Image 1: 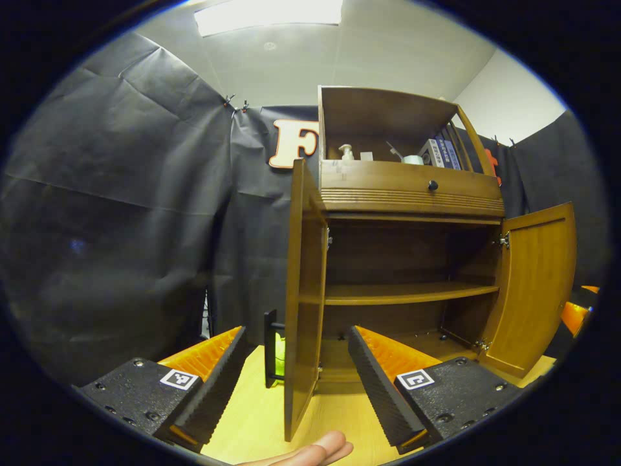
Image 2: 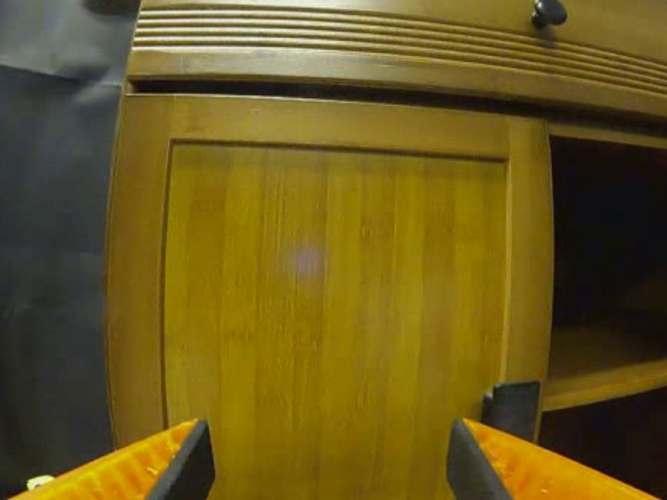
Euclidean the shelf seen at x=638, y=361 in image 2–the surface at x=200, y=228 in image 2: 15.1 inches
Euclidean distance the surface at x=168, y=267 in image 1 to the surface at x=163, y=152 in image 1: 14.4 inches
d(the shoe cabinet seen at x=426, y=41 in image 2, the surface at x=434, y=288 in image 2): 6.7 inches
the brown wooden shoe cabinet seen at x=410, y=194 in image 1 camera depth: 17.2 inches
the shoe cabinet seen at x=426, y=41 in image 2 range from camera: 10.6 inches
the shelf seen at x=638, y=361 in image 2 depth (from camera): 14.3 inches
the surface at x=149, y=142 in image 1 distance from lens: 14.9 inches
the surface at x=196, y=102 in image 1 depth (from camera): 21.4 inches
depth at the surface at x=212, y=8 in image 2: 10.1 inches
